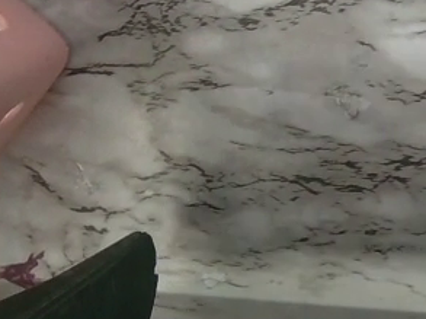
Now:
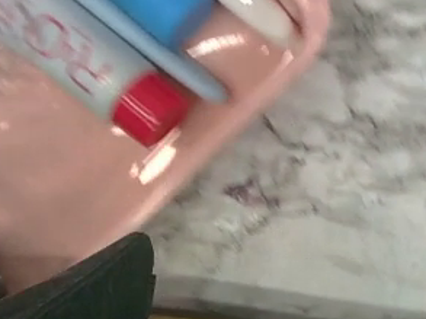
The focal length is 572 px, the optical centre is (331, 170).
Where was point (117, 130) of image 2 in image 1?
out of view
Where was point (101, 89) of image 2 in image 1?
out of view
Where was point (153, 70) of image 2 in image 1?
out of view
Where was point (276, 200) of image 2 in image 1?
hidden
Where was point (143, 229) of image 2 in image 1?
out of view
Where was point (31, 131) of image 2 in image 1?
out of view
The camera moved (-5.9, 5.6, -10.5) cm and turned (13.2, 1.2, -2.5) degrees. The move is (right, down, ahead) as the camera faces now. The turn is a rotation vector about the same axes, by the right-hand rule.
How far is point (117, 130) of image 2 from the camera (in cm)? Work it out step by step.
In image 1: out of view, so can't triangulate
Depth ≈ 26.2 cm
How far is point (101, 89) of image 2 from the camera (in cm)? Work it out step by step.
In image 1: out of view, so can't triangulate
Depth ≈ 22.4 cm
